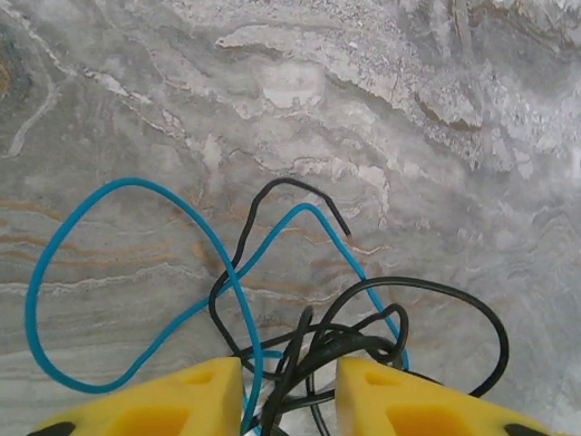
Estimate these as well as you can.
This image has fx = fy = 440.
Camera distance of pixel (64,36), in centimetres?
10.7 cm

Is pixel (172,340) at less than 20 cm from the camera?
yes

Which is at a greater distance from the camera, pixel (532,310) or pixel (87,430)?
pixel (532,310)

